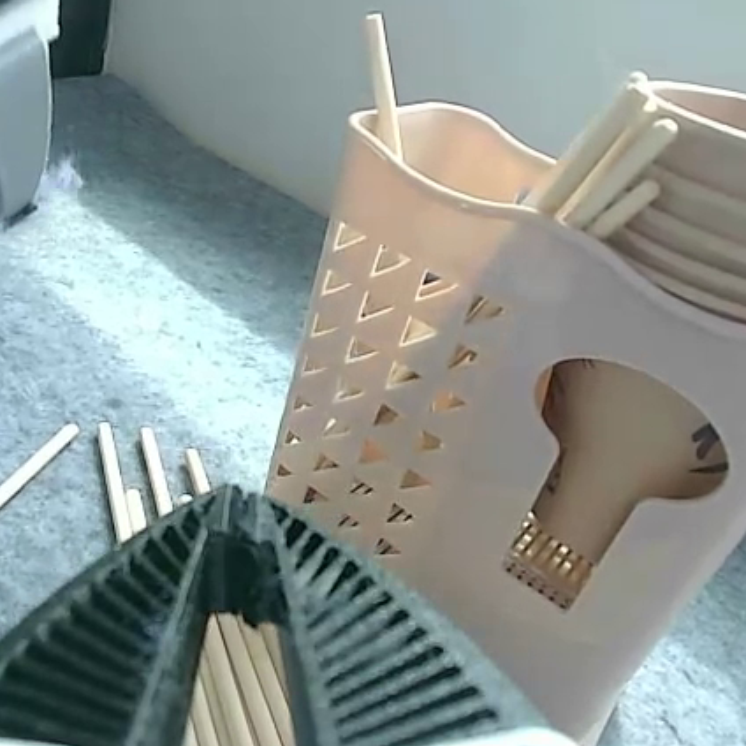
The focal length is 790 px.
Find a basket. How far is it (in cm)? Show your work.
Pixel: (468, 393)
Opposite edges: (315, 276), (724, 557)
Size in the image = √((724 - 315)² + (557 - 276)²) = 496 px
Real size ≈ 13.6 cm
Depth = focal length · real size / size in the image = 790 · 13.6 / 496 = 21.7 cm
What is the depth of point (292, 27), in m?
0.594
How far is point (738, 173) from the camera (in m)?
0.167
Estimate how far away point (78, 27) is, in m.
0.727
